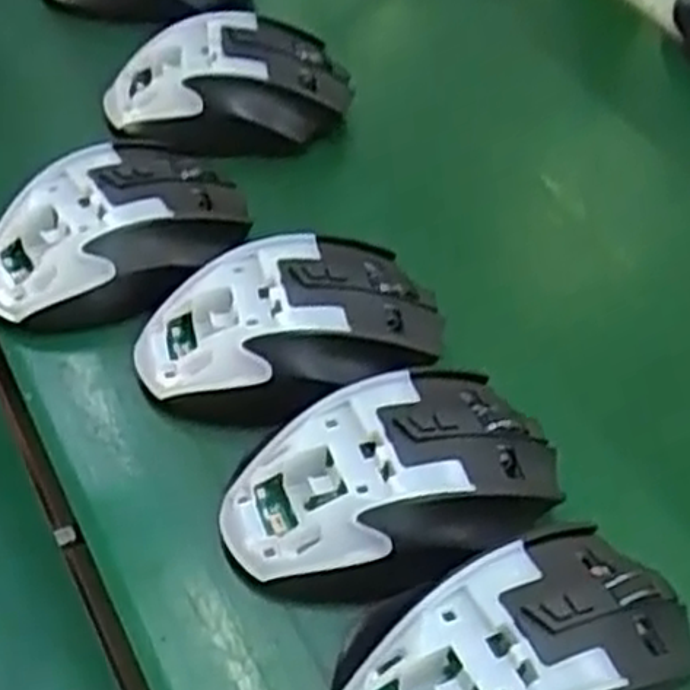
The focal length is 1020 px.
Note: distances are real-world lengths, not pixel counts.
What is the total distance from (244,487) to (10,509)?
0.270ft

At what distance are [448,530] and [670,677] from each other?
78mm

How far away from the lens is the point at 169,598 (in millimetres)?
332

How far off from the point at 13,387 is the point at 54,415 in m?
0.02

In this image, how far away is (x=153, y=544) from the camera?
0.34 metres

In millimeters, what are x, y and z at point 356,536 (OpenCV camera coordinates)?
(3, 62, 324)

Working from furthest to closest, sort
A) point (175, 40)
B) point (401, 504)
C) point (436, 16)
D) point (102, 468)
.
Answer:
point (436, 16), point (175, 40), point (102, 468), point (401, 504)

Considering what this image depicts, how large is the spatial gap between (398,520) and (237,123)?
0.24 m

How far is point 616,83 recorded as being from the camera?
70.7cm

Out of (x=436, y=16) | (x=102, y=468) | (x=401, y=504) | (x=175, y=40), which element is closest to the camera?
(x=401, y=504)

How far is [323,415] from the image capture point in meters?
0.35

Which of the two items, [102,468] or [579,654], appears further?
[102,468]

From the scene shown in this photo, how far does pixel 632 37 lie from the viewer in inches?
26.66

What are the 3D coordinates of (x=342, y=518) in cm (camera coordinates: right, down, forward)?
(-0.1, 5.6, 32.5)

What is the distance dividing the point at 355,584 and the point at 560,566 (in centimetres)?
6.5

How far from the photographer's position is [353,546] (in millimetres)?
325

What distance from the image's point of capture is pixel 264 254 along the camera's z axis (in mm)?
396

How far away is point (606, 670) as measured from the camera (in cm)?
28.7

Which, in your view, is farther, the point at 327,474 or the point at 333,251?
the point at 333,251

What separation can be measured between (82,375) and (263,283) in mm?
83

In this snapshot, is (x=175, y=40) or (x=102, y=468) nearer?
(x=102, y=468)

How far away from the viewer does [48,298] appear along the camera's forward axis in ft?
1.32

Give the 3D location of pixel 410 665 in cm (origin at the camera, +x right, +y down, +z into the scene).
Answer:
(1.9, 9.4, 29.3)
